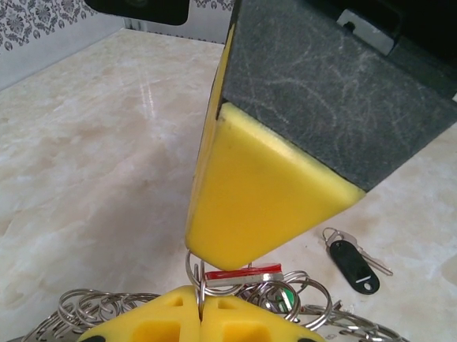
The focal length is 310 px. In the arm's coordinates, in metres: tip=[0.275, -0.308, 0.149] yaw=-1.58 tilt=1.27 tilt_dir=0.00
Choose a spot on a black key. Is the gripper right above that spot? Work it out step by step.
Black key: at (354, 267)
Going straight down, the gripper lands at: (201, 304)
Gap right in the picture: about 0.116 m
Gap up in the picture: about 0.094 m
Picture right, in the arm's axes = (cos(yaw), sin(yaw)) = (cos(-1.58), sin(-1.58)) = (-0.009, -1.000)
Picture up, in the arm's axes = (-sin(yaw), cos(yaw)) = (1.000, -0.009)
Move = gap right * picture right + gap up * picture up = 0.116 * (-0.009, -1.000) + 0.094 * (1.000, -0.009) = (0.093, -0.117) m
Target = tip + move = (0.275, -0.308) + (0.093, -0.117) = (0.368, -0.425) m
Length of the move = sqrt(0.093^2 + (-0.117)^2) = 0.149 m
Lined up (within 0.02 m)? 0.149 >= 0.02, so no
